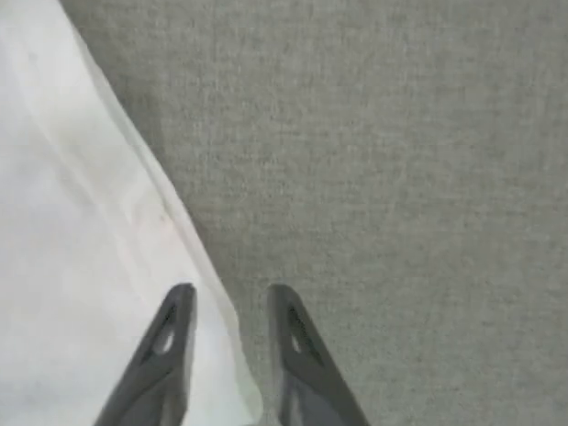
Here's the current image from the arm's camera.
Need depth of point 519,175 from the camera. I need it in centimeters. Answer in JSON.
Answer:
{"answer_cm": 16.1}
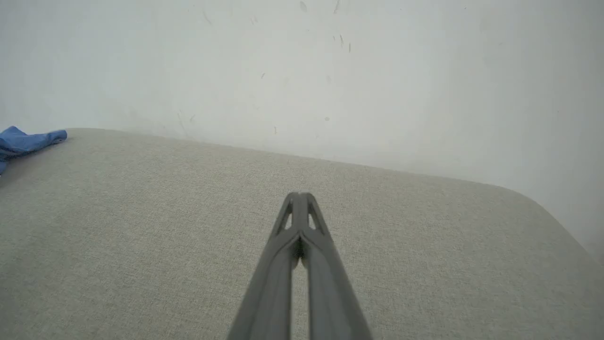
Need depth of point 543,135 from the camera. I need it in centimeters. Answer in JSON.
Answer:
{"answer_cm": 46.3}
